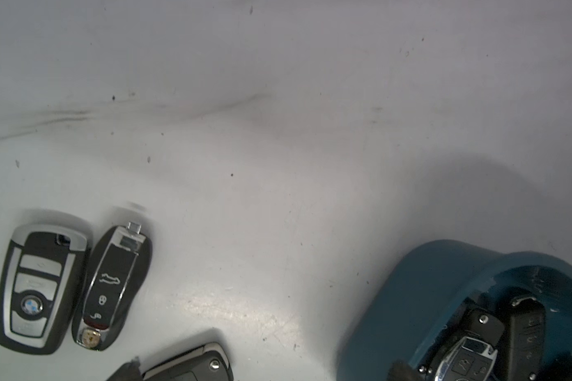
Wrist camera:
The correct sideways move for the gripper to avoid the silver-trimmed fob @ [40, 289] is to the right.
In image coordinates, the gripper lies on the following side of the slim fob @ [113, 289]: right.
